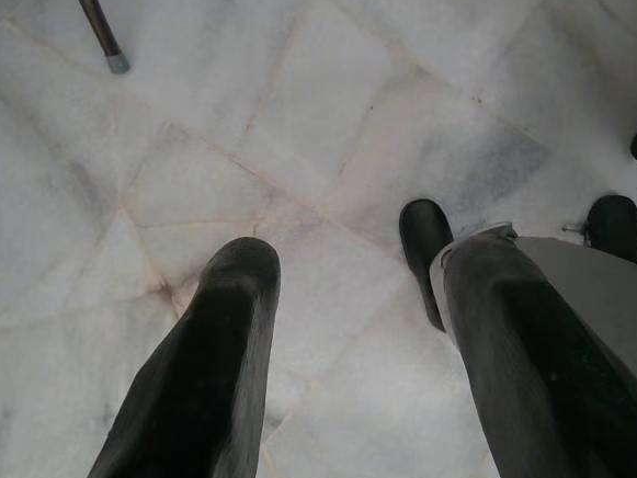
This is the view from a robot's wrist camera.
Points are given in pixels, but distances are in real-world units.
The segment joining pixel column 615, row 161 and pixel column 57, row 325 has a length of 86 cm.
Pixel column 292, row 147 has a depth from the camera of 62 cm.
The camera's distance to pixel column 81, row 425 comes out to 68 cm.
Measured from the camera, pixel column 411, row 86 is 60 cm away.
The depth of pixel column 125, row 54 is 62 cm.
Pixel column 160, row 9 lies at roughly 61 cm from the camera.
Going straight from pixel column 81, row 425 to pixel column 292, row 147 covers 53 cm.
